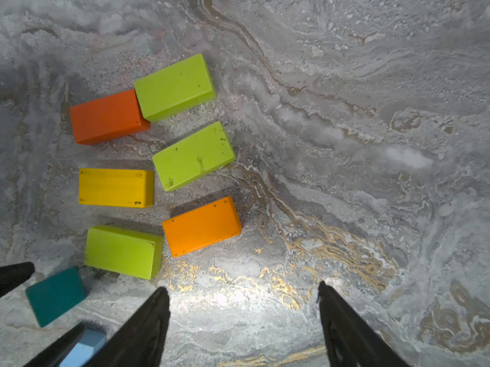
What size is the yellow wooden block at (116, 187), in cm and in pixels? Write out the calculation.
Real size: about 6.1 cm
Edge pixels: (79, 186), (153, 189)
Size in pixels = sqrt((153 - 79)^2 + (189 - 186)^2) = 74 px
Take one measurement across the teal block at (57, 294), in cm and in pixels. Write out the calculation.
Real size: about 3.1 cm
Edge pixels: (49, 277), (65, 312)
Size in pixels = sqrt((65 - 49)^2 + (312 - 277)^2) = 38 px
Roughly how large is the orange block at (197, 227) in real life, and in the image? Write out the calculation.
Real size: about 6.0 cm
Edge pixels: (167, 239), (237, 213)
Size in pixels = sqrt((237 - 167)^2 + (239 - 213)^2) = 75 px
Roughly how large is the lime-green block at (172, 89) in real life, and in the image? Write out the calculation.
Real size: about 6.1 cm
Edge pixels: (139, 103), (209, 74)
Size in pixels = sqrt((209 - 139)^2 + (103 - 74)^2) = 76 px
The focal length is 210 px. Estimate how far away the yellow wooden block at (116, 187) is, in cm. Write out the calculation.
Depth = focal length * real size / size in pixels = 210 * 6.1 / 74 = 17.3 cm
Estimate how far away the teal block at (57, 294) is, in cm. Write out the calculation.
Depth = focal length * real size / size in pixels = 210 * 3.1 / 38 = 17.1 cm
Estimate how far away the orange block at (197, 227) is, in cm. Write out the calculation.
Depth = focal length * real size / size in pixels = 210 * 6.0 / 75 = 16.8 cm
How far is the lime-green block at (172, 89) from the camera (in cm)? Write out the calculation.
Depth = focal length * real size / size in pixels = 210 * 6.1 / 76 = 16.9 cm
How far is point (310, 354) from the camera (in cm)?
16.7
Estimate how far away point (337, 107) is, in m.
0.17
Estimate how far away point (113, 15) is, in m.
0.19
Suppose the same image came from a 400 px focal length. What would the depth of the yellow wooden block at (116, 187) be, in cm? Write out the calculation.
Depth = focal length * real size / size in pixels = 400 * 6.1 / 74 = 33.0 cm
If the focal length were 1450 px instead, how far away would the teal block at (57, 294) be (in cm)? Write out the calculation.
Depth = focal length * real size / size in pixels = 1450 * 3.1 / 38 = 118.3 cm
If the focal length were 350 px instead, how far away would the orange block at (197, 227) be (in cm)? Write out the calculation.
Depth = focal length * real size / size in pixels = 350 * 6.0 / 75 = 28.0 cm
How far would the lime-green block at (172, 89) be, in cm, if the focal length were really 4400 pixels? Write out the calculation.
Depth = focal length * real size / size in pixels = 4400 * 6.1 / 76 = 353.2 cm
